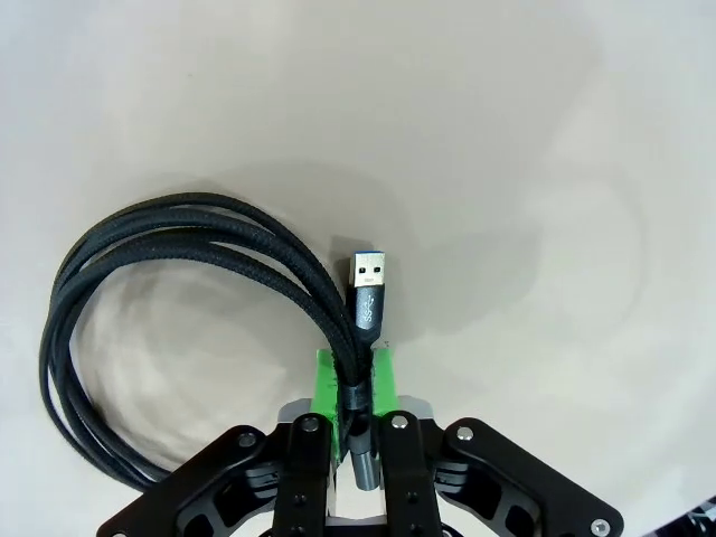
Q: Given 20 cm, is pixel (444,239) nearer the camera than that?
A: yes
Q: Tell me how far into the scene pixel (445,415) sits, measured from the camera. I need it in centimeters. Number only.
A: 17.8
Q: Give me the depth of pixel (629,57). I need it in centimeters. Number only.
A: 13.0
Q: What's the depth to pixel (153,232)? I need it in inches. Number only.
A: 5.1
